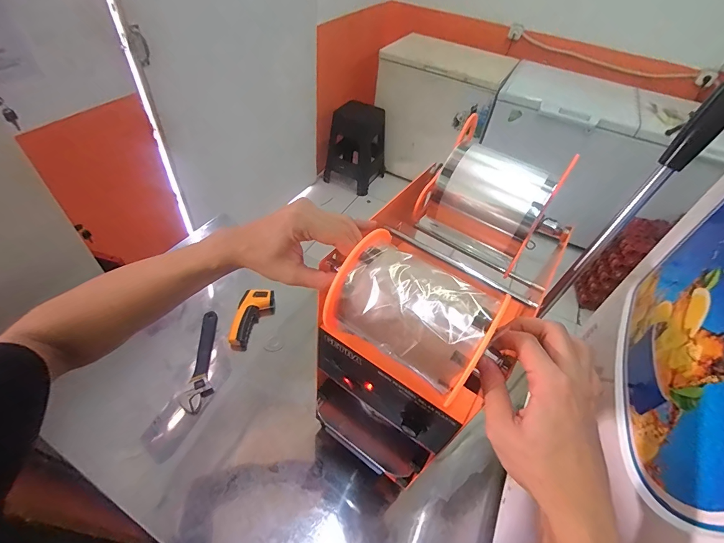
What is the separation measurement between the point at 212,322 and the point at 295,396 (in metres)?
0.27

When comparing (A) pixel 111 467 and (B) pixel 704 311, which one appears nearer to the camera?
(B) pixel 704 311

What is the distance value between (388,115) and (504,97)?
29.75 inches

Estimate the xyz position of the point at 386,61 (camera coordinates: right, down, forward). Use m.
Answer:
(0.157, -1.340, 2.269)

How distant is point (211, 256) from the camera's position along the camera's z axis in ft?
1.18

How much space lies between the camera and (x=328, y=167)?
2635mm

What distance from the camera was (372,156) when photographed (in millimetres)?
2576

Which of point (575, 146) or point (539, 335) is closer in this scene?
point (539, 335)

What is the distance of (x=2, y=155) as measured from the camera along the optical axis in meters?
0.78

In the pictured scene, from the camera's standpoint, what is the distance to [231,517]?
61.1 cm

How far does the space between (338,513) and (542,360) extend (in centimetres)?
54.8

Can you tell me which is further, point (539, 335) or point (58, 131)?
point (58, 131)

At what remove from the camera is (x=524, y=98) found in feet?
6.64

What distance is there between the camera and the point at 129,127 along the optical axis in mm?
1320

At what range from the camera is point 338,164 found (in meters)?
2.64

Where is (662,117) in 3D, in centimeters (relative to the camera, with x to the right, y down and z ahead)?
(160.1, -82.0, 188.8)

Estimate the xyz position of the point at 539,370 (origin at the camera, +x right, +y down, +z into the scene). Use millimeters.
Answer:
(130, 72, 259)

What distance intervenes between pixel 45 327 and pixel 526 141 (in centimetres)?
226.4

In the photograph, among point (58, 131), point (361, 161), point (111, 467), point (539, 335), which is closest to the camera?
point (539, 335)

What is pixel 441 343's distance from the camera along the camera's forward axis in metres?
0.29

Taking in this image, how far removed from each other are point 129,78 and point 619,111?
7.448 feet

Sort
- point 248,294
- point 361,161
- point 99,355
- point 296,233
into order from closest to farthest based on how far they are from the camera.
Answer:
point 296,233 → point 99,355 → point 248,294 → point 361,161

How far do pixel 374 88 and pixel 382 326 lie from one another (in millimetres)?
2399
